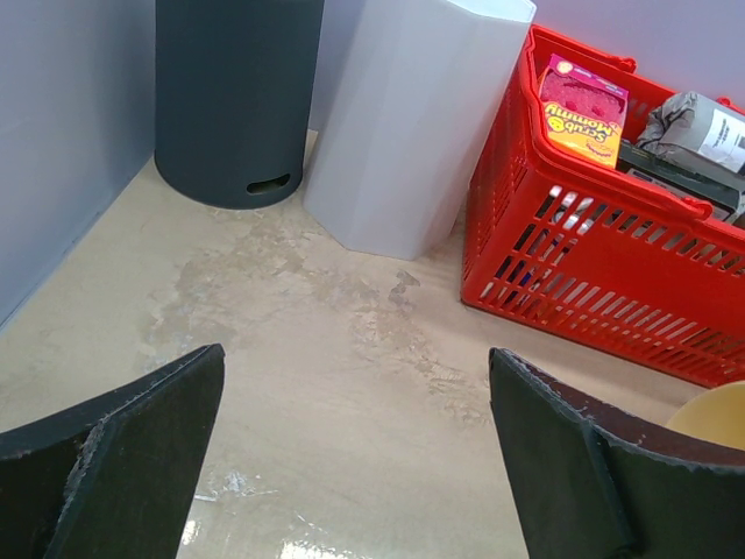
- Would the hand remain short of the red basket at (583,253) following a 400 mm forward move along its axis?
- nope
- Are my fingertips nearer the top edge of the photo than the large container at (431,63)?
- nope
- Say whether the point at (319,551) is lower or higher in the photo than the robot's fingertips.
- lower
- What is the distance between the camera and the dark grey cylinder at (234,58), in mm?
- 428 mm
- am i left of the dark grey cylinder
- nope
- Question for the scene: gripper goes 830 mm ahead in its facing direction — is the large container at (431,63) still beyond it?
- nope
